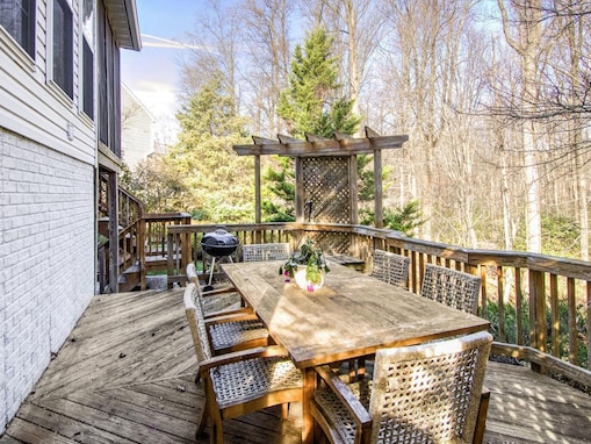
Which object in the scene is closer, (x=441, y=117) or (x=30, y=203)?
(x=30, y=203)

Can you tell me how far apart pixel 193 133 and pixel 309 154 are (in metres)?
9.18

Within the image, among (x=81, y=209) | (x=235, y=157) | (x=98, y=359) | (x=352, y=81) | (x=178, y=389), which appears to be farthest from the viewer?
(x=235, y=157)

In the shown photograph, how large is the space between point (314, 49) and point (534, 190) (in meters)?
6.68

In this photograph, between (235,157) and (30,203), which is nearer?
(30,203)

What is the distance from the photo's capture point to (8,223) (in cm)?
251

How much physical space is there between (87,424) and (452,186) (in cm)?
995

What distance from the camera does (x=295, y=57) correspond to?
34.5 ft

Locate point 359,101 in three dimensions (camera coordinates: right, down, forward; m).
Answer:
(2.20, -4.11, 12.57)

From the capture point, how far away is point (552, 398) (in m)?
2.47

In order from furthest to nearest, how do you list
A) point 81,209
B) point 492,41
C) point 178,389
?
point 492,41, point 81,209, point 178,389

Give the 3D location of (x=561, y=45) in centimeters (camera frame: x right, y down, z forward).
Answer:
(441, -291, 600)

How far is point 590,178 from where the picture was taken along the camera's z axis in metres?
6.55

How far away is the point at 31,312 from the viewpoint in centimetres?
289

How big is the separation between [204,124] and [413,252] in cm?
1250

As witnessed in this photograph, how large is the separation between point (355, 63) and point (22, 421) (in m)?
11.5

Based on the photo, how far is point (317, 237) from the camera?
6975 mm

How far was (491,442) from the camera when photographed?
202 cm

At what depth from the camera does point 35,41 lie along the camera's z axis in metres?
3.08

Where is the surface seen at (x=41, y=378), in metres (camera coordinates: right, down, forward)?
(-1.99, 1.23, 2.96)

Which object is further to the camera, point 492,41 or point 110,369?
point 492,41

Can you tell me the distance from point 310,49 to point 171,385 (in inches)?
385

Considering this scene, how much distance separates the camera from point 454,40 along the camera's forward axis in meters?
10.1
